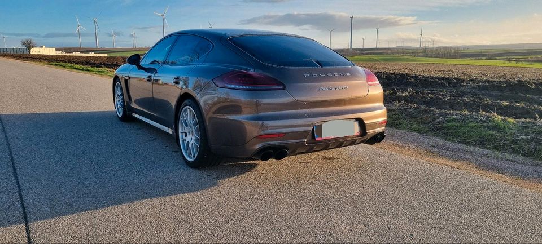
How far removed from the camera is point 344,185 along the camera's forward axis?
153 inches

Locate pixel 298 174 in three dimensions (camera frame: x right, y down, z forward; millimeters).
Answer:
(282, 547, 4199)

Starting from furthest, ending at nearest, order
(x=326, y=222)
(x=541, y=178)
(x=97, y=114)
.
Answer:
1. (x=97, y=114)
2. (x=541, y=178)
3. (x=326, y=222)

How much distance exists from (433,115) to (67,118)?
6.56m

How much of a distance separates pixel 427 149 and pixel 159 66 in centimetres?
371

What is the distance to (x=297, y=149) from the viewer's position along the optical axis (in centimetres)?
385

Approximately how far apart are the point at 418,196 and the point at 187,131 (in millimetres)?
2442

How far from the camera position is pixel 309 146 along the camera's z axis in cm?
388

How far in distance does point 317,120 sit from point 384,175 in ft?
3.26

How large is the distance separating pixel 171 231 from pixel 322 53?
8.63 feet

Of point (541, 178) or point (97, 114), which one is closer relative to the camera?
point (541, 178)

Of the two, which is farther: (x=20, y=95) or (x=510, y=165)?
(x=20, y=95)

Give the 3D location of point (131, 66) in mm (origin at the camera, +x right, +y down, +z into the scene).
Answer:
(-2190, -871, 6406)

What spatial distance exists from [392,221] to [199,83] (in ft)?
7.48

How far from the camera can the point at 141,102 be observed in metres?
5.86

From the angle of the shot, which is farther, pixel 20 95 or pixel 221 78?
pixel 20 95

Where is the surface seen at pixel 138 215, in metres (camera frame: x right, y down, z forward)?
(-1.02, 0.72, 3.13)

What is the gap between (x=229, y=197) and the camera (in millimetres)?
3541

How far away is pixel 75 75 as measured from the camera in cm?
1838

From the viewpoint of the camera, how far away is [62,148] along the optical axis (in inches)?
202

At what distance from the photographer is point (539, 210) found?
3.35 m

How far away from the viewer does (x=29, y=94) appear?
10664 mm

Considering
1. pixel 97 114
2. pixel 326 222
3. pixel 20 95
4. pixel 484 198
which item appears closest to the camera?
pixel 326 222
